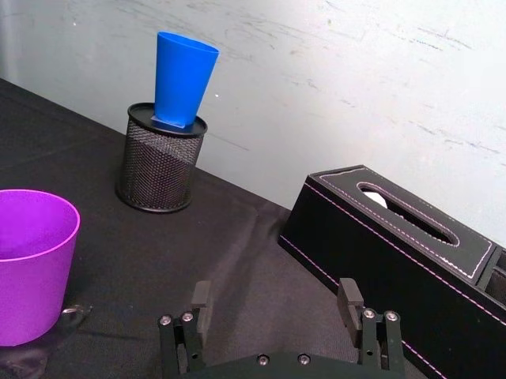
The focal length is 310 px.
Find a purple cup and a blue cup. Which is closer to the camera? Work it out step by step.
Purple cup: pixel (39, 223), depth ≈ 20.0 cm
Blue cup: pixel (185, 59), depth ≈ 29.3 cm
Comparison: 20.0 < 29.3
Closer: purple cup
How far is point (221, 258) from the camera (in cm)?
31.5
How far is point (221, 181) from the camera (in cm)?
45.4
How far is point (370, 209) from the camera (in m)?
0.296
